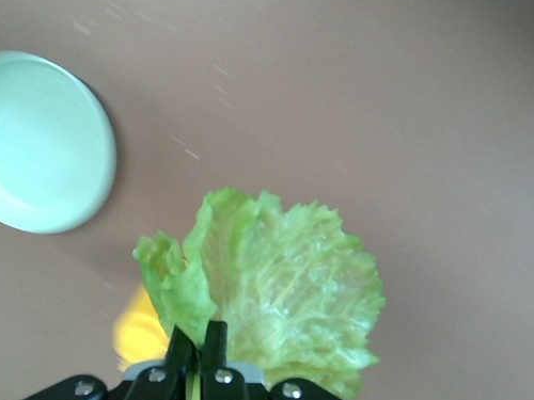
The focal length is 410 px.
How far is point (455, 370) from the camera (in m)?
0.49
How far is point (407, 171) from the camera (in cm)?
43.9
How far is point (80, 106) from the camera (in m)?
0.46
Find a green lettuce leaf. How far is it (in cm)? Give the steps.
Position in the image: (293, 284)
Opposite edges: (141, 268), (381, 308)
Size in pixels = √((381 - 141)² + (308 - 268)²) = 243 px
Actual size ≈ 10.3 cm
Distance from the camera = focal length × actual size / size in pixels = 410 × 10.3 / 243 = 17.4 cm
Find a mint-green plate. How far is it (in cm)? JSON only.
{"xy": [27, 136], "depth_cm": 47.9}
